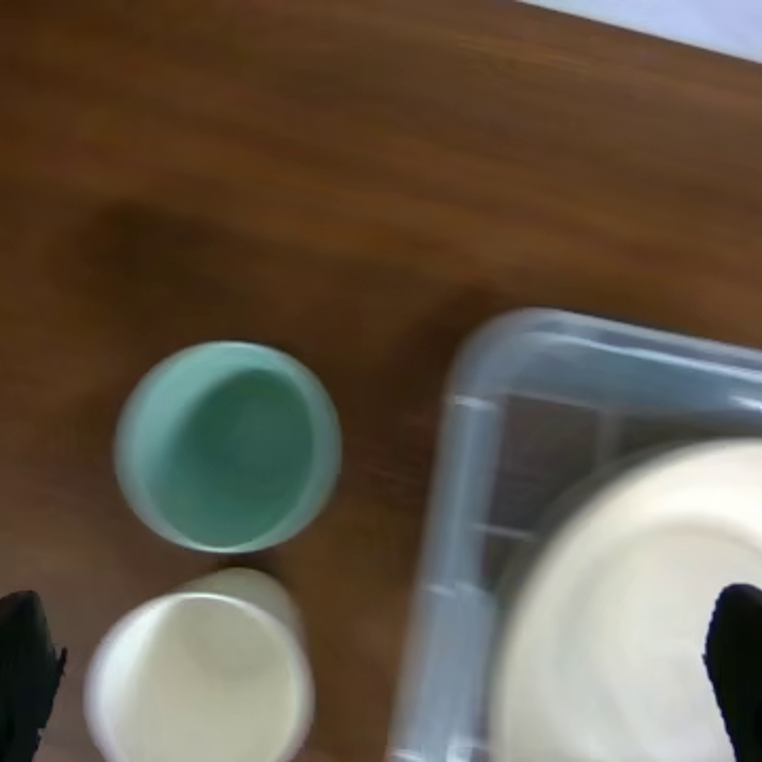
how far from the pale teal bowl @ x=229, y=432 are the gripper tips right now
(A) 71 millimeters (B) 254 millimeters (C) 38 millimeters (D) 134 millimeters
(B)
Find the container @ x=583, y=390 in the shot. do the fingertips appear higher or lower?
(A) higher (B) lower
(B)
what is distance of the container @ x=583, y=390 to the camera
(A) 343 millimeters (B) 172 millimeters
(A)
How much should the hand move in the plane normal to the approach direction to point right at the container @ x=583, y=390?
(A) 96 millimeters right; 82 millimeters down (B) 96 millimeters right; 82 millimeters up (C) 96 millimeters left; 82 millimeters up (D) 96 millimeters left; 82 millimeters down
(A)
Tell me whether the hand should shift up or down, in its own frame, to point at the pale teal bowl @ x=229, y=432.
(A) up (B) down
(B)
